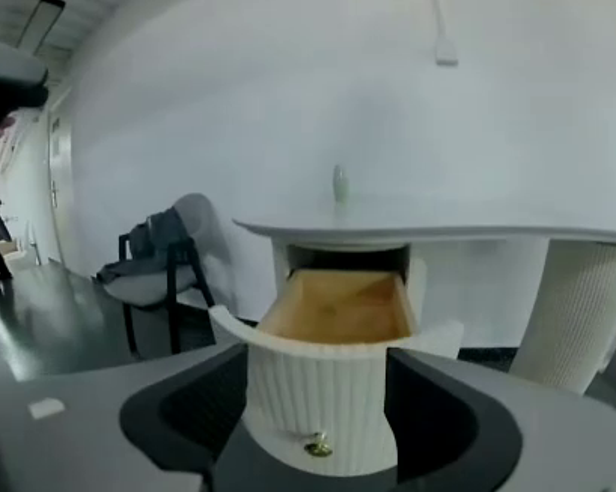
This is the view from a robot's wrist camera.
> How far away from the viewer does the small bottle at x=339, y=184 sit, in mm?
711 millimeters
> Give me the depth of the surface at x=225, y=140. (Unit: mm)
972 millimeters
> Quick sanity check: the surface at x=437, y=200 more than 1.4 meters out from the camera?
no
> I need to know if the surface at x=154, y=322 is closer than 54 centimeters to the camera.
no
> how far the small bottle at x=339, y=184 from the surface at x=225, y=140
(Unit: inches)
24.8 inches
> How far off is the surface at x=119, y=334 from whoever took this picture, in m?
1.098 meters
